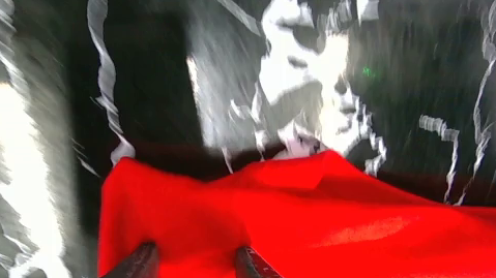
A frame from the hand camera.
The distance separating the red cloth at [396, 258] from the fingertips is 8.3 centimeters.
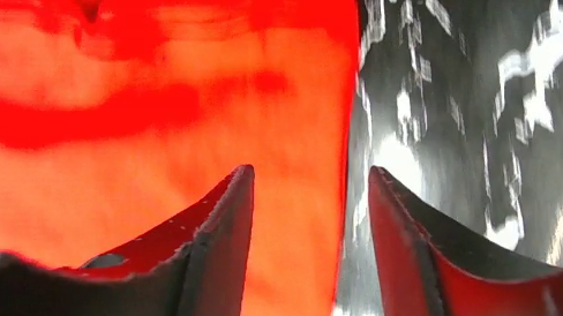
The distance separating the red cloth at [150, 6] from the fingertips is 11.6 centimeters.
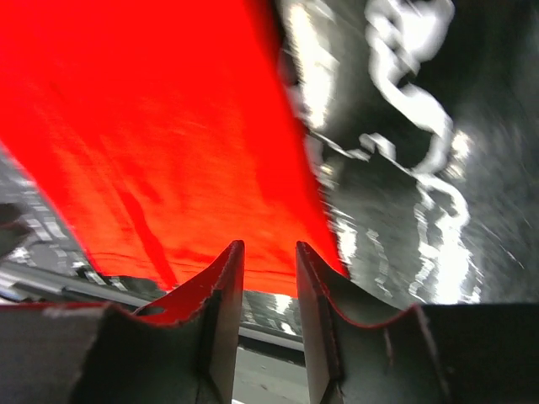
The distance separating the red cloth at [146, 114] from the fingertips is 10.1 centimeters.
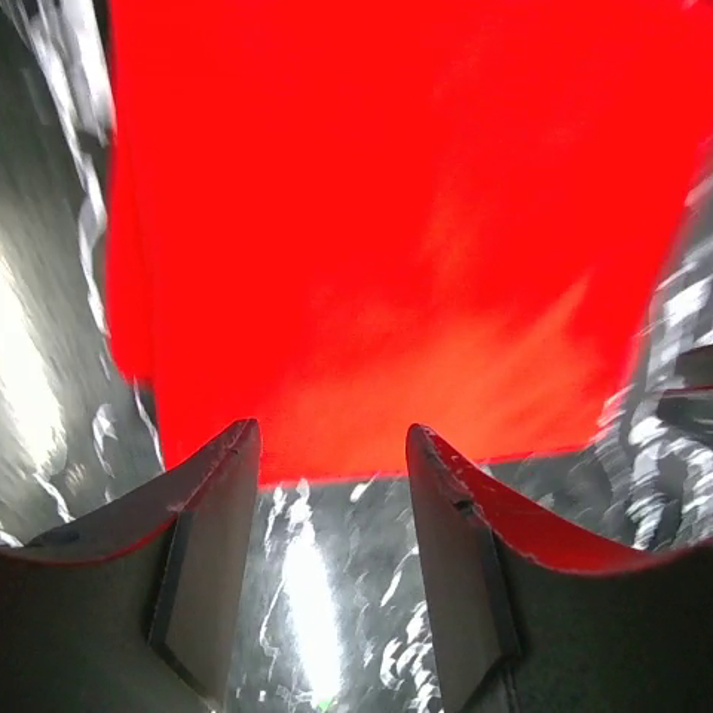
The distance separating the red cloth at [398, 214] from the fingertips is 11.2 centimeters.
